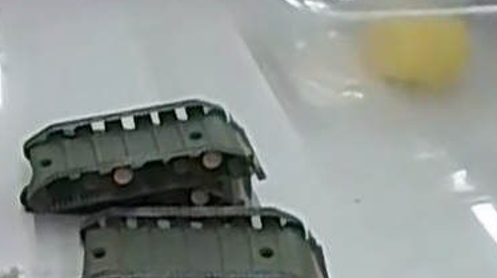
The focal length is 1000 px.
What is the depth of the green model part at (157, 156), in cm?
43.6
